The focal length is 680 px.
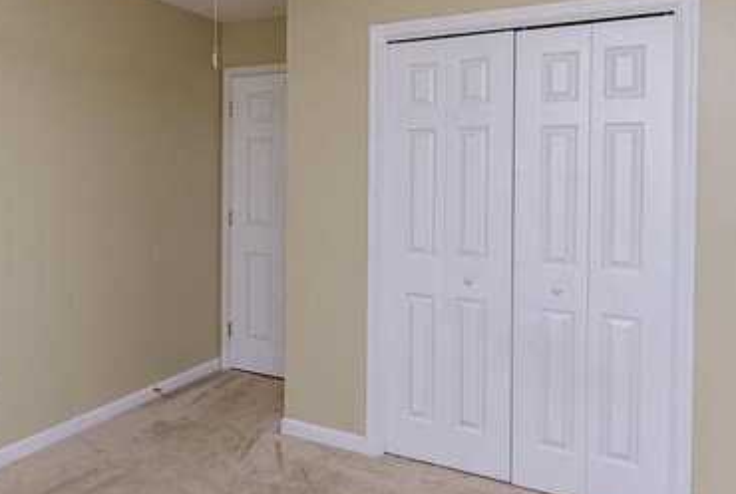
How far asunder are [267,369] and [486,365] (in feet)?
6.01

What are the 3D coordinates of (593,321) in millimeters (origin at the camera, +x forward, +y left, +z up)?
(2989, -909, -293)

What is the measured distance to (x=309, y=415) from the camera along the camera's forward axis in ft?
11.7

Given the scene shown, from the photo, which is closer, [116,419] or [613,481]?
[613,481]

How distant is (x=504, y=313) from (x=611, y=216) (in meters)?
0.62

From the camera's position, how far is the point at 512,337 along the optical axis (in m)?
3.15

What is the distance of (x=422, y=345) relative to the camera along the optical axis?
332 centimetres

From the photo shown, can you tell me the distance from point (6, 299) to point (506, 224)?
7.57 feet

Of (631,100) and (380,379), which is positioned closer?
(631,100)

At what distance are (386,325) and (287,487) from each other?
86 centimetres

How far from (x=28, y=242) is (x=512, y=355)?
7.54ft

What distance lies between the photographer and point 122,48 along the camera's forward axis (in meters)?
3.53

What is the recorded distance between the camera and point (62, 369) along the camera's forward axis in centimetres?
333

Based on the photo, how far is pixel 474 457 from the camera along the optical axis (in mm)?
3261

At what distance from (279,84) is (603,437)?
2712 millimetres

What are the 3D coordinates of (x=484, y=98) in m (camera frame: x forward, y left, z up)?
(3.07, -0.51, 0.67)

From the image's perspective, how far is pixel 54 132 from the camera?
316 centimetres

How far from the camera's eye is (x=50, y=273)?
322cm

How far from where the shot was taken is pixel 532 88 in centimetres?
298

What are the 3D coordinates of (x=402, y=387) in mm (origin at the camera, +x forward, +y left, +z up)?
(3385, -150, -661)

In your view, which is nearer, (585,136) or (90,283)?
(585,136)
